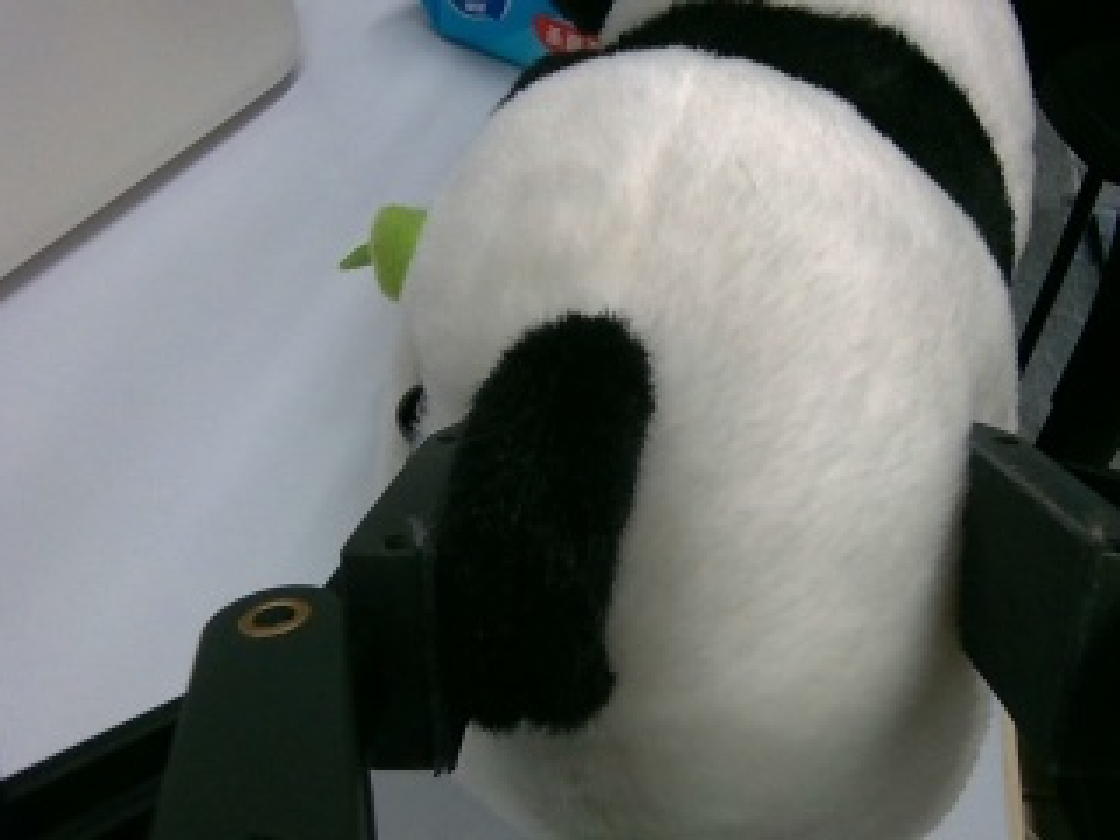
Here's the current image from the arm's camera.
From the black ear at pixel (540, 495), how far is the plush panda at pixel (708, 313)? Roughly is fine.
Roughly 3 cm.
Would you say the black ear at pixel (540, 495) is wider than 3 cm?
No.
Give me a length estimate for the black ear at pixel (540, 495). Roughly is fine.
Roughly 4 cm.
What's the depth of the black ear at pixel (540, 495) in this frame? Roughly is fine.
Roughly 7 cm.
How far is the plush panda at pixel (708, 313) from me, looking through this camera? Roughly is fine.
Roughly 8 cm.
